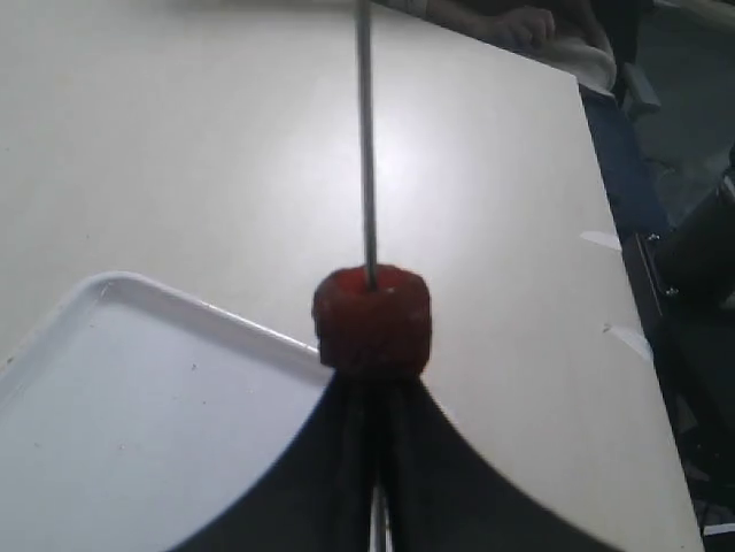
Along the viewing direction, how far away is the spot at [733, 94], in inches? Somewhere near 104.0 in.
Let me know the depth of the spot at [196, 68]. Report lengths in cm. Estimated at 55.8 cm.
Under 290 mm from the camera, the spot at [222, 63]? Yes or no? No
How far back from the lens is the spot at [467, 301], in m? Roughly 0.441 m from the viewpoint.
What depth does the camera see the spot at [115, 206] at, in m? Approximately 0.410 m.
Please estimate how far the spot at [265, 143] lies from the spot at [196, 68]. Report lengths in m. It's about 0.122 m.
